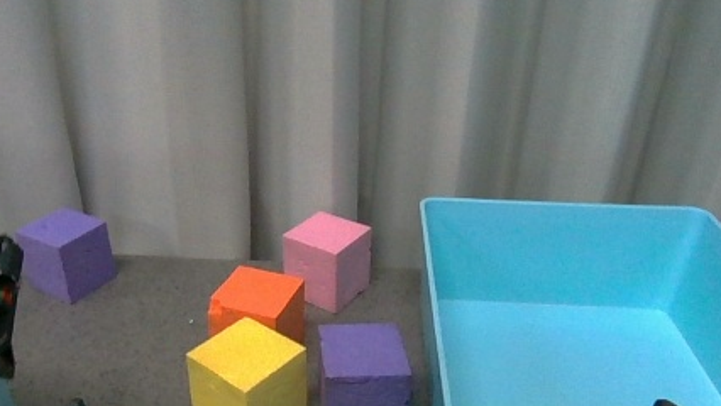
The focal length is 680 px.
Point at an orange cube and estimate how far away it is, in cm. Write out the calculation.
Location: (266, 296)
Edge pixels: (211, 299), (304, 306)
Size in the image = √((304 - 211)² + (306 - 299)²) = 93 px
Physical size ≈ 7.3 cm
Depth = focal length × physical size / size in the image = 680 × 7.3 / 93 = 53.4 cm
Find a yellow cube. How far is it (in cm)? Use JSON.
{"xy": [247, 373], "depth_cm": 44.4}
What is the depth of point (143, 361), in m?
0.56
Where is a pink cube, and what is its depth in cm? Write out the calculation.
Location: (325, 249)
Edge pixels: (324, 308), (328, 213)
Size in the image = √((328 - 324)² + (308 - 213)²) = 95 px
Physical size ≈ 9.1 cm
Depth = focal length × physical size / size in the image = 680 × 9.1 / 95 = 65.1 cm
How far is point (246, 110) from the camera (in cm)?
65.6
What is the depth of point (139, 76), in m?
0.62
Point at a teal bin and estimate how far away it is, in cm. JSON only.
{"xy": [574, 313], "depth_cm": 61.1}
